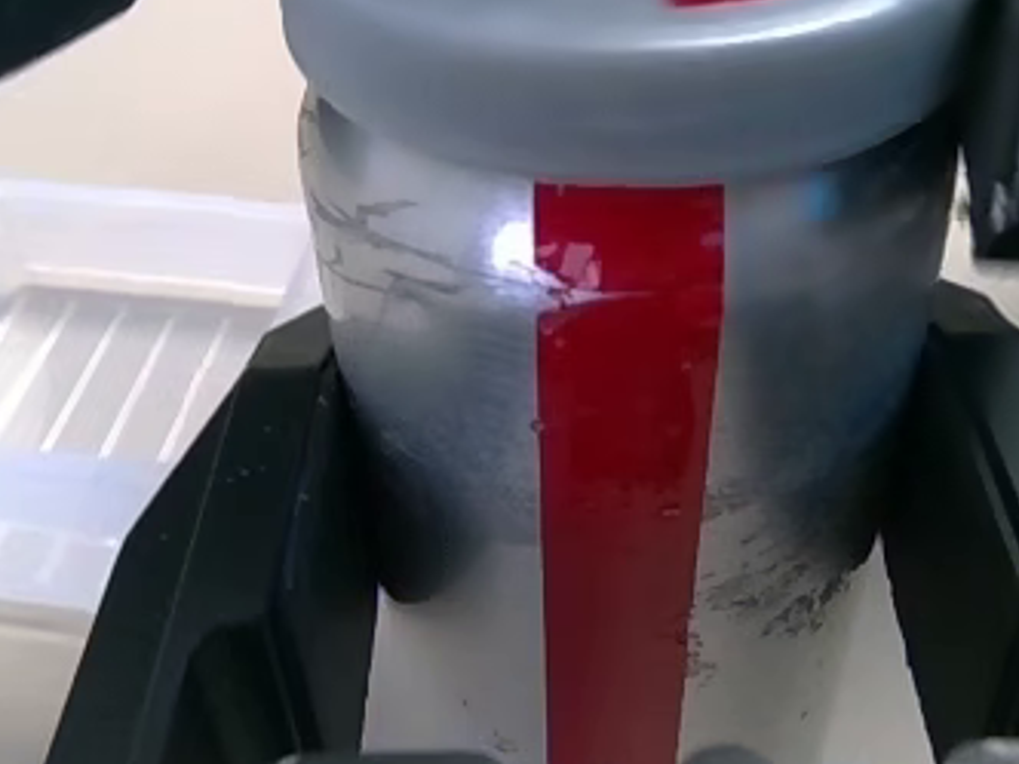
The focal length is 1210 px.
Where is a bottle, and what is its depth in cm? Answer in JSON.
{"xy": [621, 424], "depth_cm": 8.7}
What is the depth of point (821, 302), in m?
0.085
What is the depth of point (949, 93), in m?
0.082
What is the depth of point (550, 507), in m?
0.093
